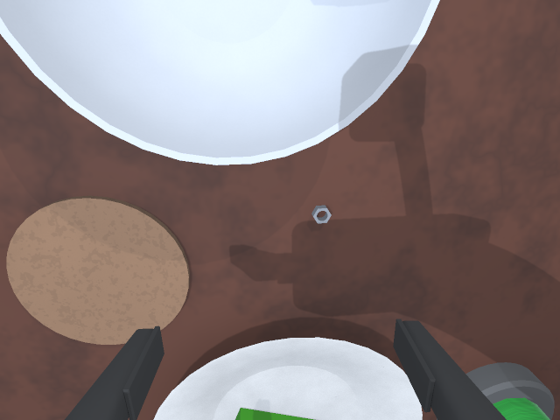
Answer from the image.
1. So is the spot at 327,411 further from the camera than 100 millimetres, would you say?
Yep
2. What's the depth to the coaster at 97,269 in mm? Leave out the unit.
196
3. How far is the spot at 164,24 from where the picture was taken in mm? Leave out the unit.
153
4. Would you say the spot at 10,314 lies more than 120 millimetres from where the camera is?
Yep
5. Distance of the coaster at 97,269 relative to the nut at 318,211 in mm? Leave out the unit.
135
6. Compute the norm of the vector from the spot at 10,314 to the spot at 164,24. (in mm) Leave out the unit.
196
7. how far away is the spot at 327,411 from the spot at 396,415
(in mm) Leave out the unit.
52
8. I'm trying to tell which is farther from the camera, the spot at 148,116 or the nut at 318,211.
nut at 318,211
